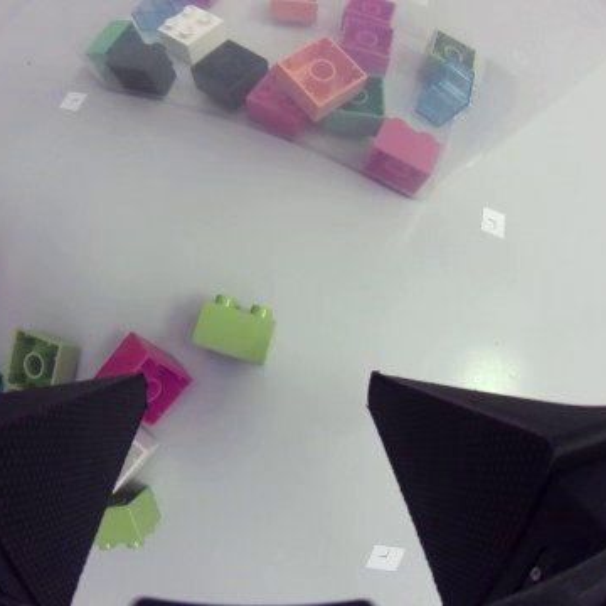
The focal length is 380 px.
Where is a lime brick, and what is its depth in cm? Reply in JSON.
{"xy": [236, 329], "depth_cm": 15.4}
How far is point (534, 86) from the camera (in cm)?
8.1
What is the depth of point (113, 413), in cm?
8.2
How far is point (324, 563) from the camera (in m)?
0.16
